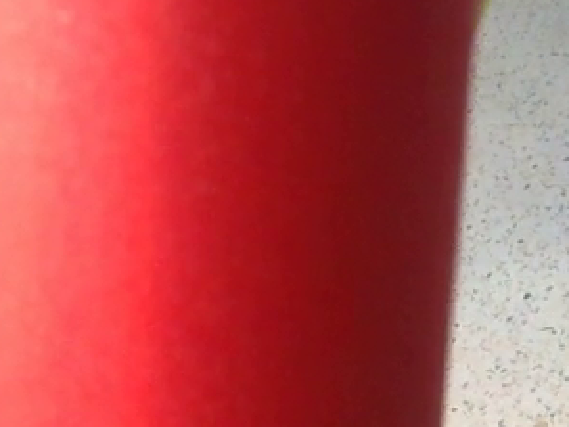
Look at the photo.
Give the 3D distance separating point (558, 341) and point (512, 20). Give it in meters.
0.282
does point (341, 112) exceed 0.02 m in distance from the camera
Yes
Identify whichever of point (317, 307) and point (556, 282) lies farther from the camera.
point (556, 282)
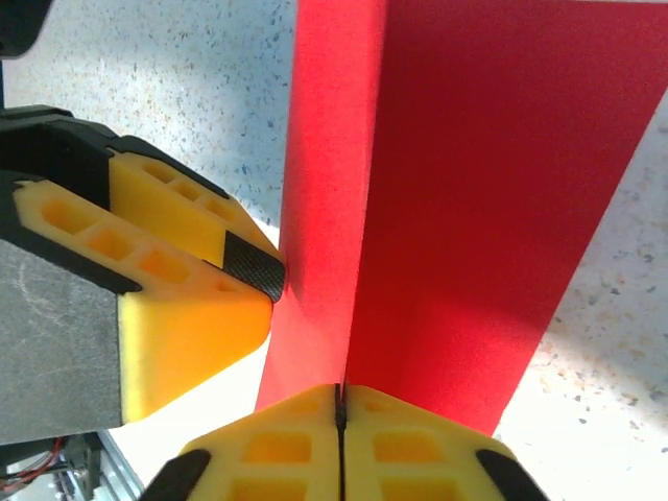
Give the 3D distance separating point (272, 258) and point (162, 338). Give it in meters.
0.047
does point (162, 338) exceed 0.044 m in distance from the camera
Yes
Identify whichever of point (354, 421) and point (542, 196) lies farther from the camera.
point (542, 196)
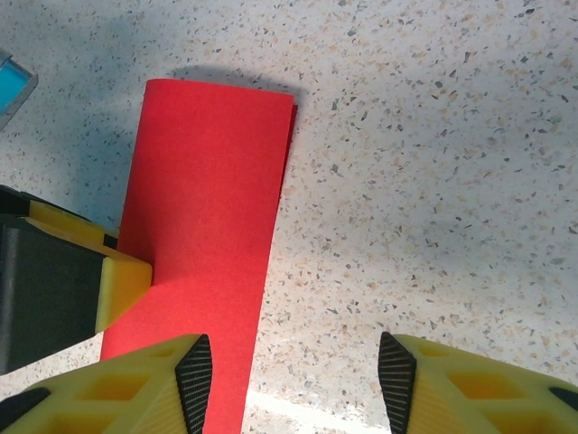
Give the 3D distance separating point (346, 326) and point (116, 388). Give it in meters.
0.114
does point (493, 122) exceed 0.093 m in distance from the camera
Yes
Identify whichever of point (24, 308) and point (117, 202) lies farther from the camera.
point (117, 202)
